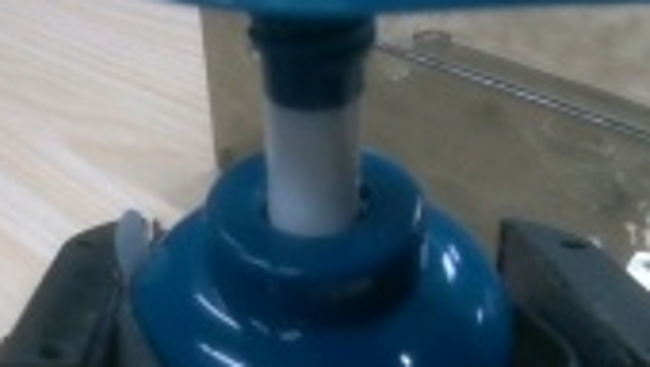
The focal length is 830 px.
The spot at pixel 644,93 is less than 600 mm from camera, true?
Yes
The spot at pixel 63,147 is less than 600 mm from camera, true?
Yes
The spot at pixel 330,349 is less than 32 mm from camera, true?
No
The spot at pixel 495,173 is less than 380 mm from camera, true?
Yes
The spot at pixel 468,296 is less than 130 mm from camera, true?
Yes
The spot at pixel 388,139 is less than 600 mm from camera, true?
Yes
